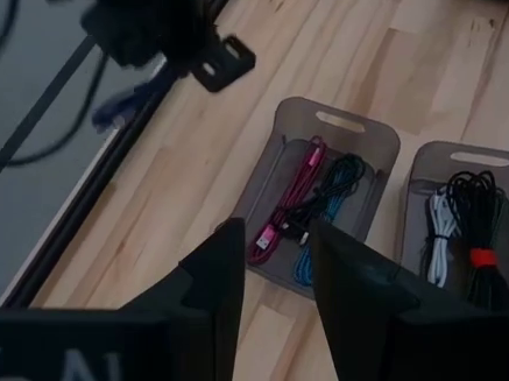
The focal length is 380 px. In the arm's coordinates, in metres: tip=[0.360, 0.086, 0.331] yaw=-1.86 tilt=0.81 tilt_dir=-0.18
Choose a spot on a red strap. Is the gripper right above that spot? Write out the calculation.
Red strap: at (482, 254)
Where the gripper would land: (296, 329)
Error right in the image ≈ 0.194 m
Error up in the image ≈ 0.065 m
Image right, in the arm's axes = (cos(yaw), sin(yaw)) = (cos(-1.86), sin(-1.86)) = (-0.285, -0.958)
Image up, in the arm's axes = (-sin(yaw), cos(yaw)) = (0.958, -0.285)
Move = error right × image right + error up × image up = 0.194 × (-0.285, -0.958) + 0.065 × (0.958, -0.285) = (0.007, -0.204) m
Target = tip + move = (0.360, 0.086) + (0.007, -0.204) = (0.367, -0.118) m
Distance to move = √(0.007² + (-0.204)²) = 0.204 m
Lined up (within 0.02 m)? 0.204 ≥ 0.02, so no
